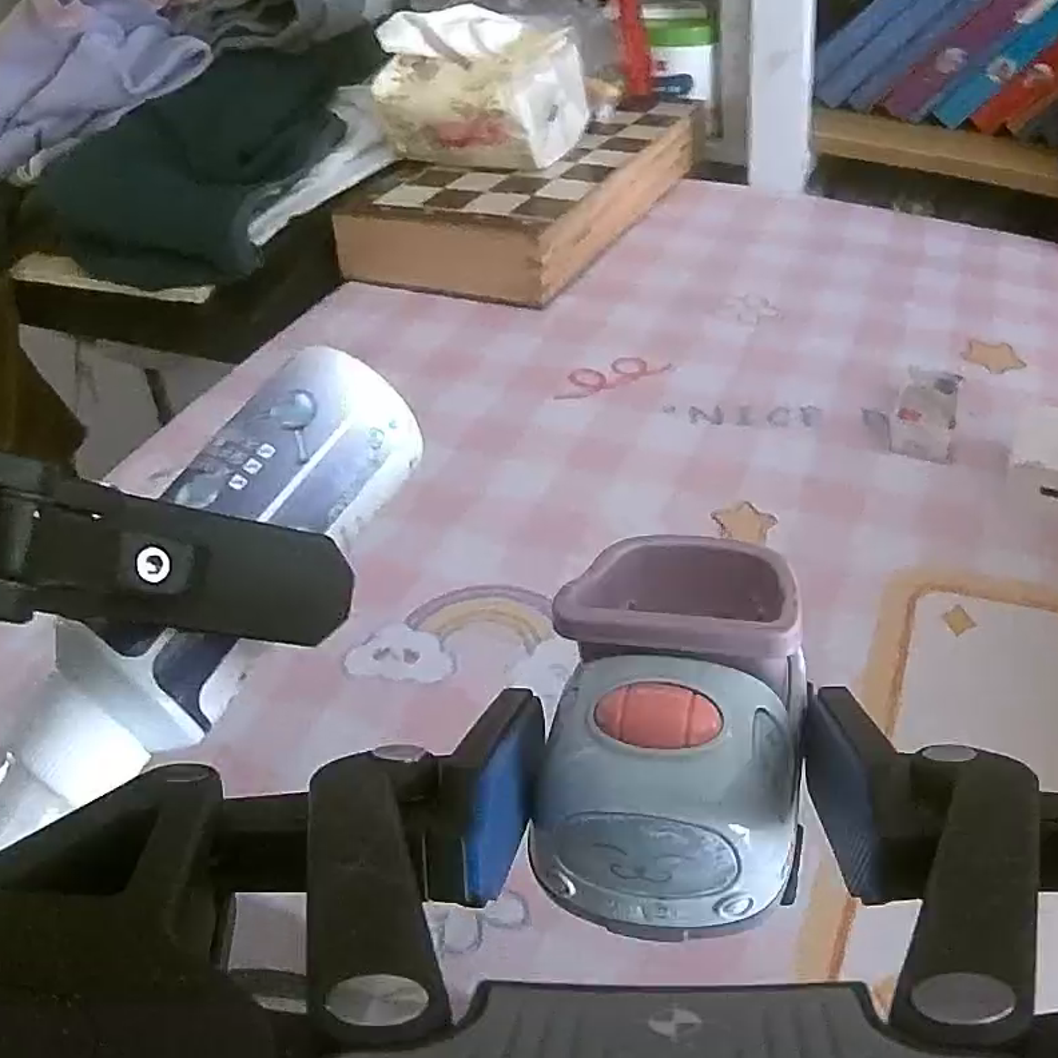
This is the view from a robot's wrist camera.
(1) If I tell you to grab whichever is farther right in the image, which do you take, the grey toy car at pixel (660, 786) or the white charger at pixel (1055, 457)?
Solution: the white charger
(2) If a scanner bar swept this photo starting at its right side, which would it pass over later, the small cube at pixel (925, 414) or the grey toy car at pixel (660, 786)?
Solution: the grey toy car
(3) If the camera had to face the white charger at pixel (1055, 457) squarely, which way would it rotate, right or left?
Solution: right
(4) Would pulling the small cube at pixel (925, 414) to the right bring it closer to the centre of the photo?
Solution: no
